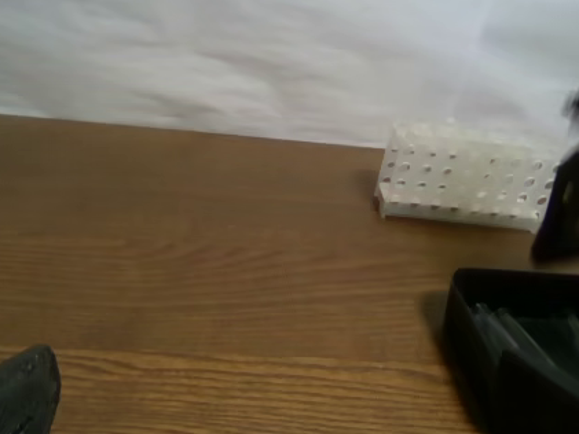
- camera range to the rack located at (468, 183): 47 cm.
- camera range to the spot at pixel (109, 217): 42 cm.
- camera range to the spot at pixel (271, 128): 63 cm.
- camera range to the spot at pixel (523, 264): 45 cm.
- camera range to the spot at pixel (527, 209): 49 cm.
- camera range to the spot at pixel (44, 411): 9 cm.
